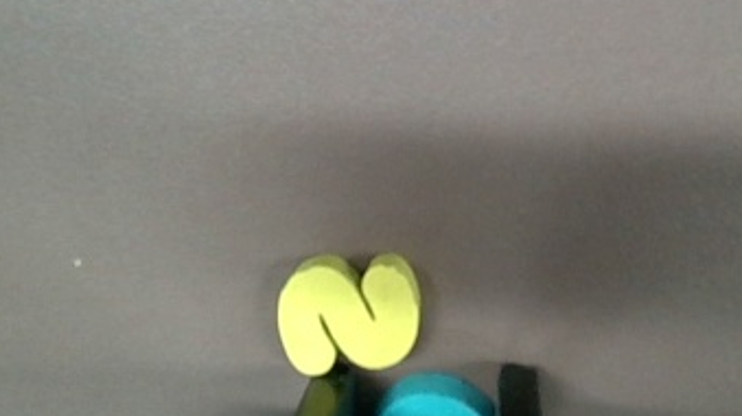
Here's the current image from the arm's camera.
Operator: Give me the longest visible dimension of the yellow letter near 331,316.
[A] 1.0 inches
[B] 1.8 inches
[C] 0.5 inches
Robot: A
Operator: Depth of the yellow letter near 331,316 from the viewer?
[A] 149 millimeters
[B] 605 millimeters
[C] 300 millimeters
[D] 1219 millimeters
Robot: A
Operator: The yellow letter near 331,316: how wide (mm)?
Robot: 17 millimeters
